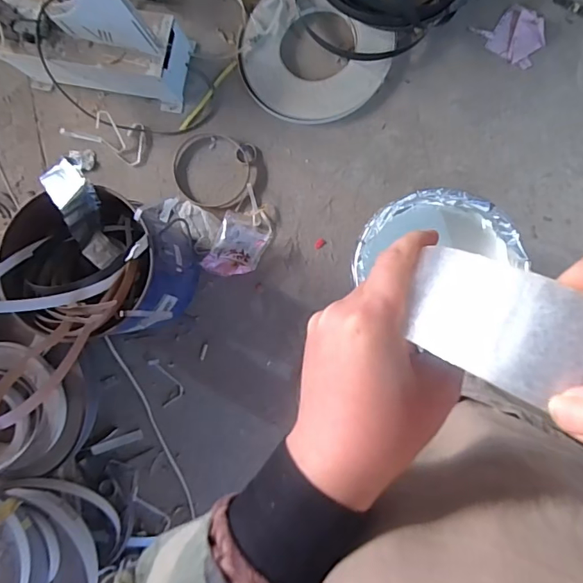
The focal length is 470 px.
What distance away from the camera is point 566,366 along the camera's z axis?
0.166 metres

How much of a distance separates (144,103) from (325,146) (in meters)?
0.509

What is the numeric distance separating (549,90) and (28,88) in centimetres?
140.4

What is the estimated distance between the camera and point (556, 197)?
1.159 meters

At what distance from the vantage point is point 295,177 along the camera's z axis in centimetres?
121.6

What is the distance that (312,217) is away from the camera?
121.1 centimetres

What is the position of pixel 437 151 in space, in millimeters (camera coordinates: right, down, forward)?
(373, -363, 1184)

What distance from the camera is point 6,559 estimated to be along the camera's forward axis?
0.928 metres

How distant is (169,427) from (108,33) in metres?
0.963

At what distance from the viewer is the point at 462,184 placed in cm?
118.9

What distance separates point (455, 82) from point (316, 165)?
0.413 m

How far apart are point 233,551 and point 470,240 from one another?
31.64 inches

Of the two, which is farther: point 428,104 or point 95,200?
point 428,104

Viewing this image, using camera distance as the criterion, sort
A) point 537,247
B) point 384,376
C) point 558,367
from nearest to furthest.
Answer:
1. point 558,367
2. point 384,376
3. point 537,247

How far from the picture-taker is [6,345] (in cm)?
106.6

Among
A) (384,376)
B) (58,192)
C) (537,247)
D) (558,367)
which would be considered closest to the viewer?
(558,367)

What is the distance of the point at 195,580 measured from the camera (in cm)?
22.5

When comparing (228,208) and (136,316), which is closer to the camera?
(136,316)

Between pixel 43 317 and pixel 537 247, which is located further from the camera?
pixel 537 247

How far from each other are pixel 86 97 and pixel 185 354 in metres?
0.764

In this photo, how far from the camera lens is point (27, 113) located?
1293 mm

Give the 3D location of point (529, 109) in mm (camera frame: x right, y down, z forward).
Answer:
(603, -464, 1164)

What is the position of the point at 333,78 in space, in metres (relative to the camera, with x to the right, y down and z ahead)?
(0.110, -0.557, 1.188)
